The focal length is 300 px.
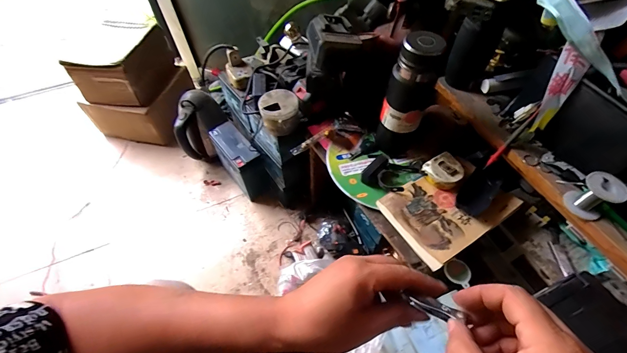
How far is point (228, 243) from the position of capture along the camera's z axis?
85.1 centimetres

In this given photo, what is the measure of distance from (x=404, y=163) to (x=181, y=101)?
651 millimetres

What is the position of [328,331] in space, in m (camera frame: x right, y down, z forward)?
(0.012, 0.124, 0.242)

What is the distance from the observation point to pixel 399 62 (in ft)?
1.67

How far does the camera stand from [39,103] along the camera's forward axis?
4.104 feet

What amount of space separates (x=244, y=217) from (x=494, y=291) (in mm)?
755

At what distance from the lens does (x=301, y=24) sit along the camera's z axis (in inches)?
30.77

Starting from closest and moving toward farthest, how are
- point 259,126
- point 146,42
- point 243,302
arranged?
point 243,302
point 259,126
point 146,42

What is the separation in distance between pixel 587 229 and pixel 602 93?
195mm

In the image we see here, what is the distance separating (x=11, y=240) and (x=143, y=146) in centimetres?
65.2

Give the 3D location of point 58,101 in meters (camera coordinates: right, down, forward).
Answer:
(-1.052, -0.310, 1.236)

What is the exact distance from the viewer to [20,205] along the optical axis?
3.869ft

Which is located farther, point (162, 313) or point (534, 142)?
point (534, 142)

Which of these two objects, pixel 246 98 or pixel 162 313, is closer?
pixel 162 313

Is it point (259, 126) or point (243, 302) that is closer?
point (243, 302)

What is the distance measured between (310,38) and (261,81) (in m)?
0.16

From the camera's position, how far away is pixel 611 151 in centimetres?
45.2

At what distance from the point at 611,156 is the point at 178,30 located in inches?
50.24

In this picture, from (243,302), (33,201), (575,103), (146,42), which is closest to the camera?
(243,302)

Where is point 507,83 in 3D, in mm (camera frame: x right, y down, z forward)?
(366, -176, 566)

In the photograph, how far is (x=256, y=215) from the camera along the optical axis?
2.956 ft

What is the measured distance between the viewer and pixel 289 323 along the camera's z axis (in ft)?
0.81

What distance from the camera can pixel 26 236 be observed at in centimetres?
114.6
